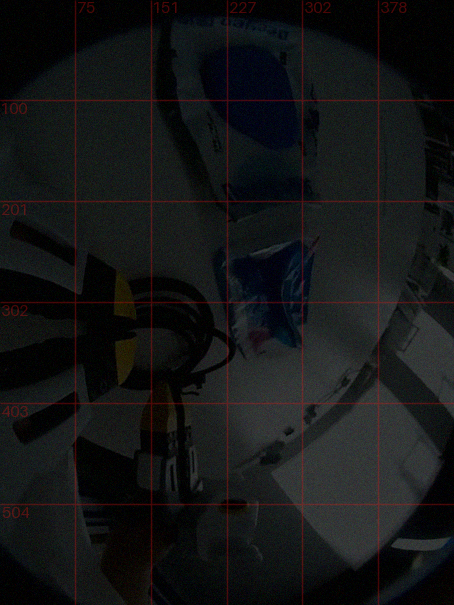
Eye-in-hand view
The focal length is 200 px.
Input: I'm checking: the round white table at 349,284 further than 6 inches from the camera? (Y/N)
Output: Y.
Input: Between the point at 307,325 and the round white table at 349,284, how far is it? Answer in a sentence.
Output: The direct distance between the round white table at 349,284 and the point at 307,325 works out to 4.4 inches.
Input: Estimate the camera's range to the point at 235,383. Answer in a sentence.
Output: In this image, the depth of the point at 235,383 is roughly 10.7 inches.
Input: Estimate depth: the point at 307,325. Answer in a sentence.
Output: The scene depth at the point at 307,325 is 11.2 inches.
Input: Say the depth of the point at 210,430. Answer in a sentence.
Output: From the lens, the point at 210,430 is about 13.6 inches away.
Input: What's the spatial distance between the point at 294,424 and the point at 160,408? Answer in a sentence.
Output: The point at 294,424 and the point at 160,408 sit about 36.0 inches from each other.
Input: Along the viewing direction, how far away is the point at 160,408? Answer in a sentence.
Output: Looking through the camera, the point at 160,408 is about 5.6 inches away.
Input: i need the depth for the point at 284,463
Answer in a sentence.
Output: The z-distance from the camera to the point at 284,463 is 60.4 inches.
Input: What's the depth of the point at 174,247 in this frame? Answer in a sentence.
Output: Along the camera's viewing axis, the point at 174,247 is 5.0 inches out.
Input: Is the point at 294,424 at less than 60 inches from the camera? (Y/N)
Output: Y.
